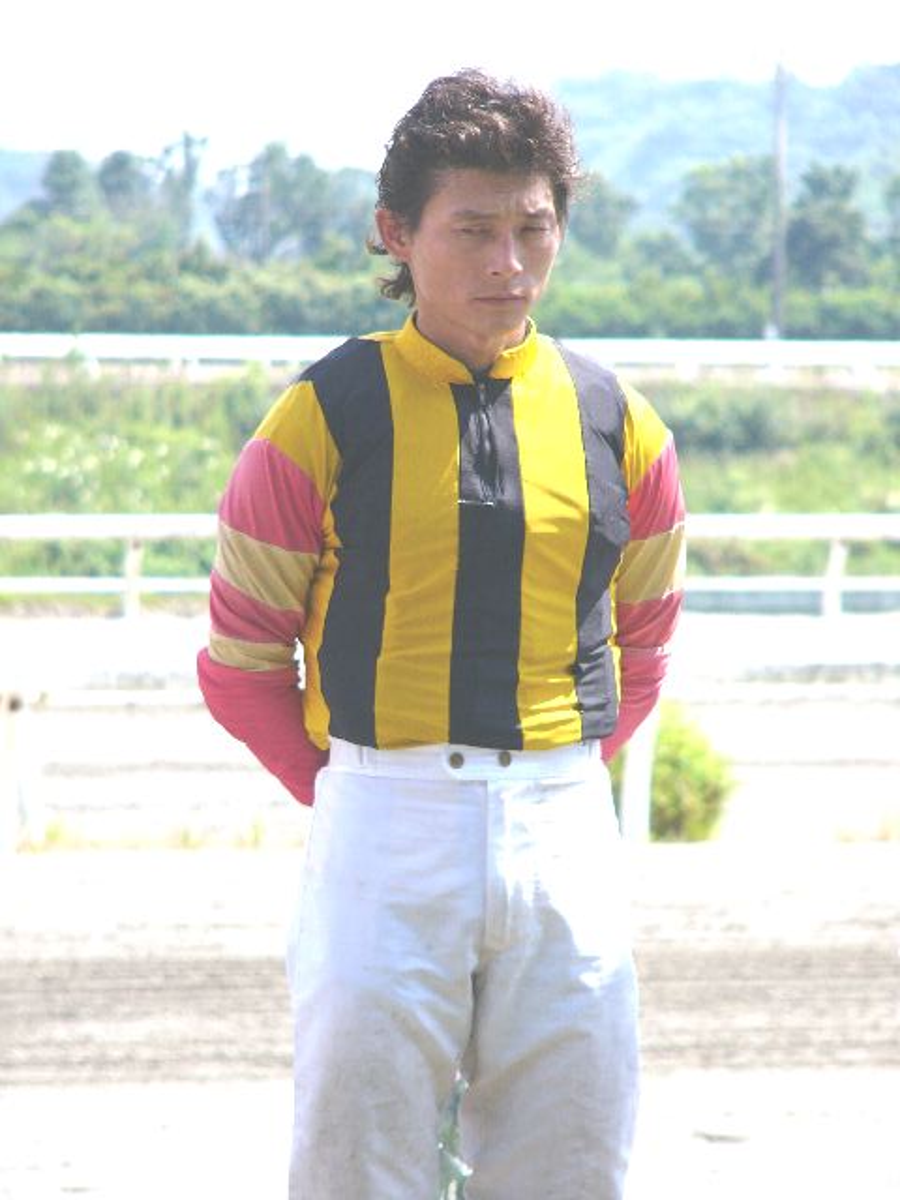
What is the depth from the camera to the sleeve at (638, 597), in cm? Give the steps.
Edges: (662, 447), (634, 735)
Real size across the view ≈ 27.6 cm
Size in pixels = sqrt((662 - 634)^2 + (735 - 447)^2) = 289 px
Focal length ≈ 8050 px
Distance from the camera = focal length * real size / size in pixels = 8050 * 27.6 / 289 = 768.8 cm
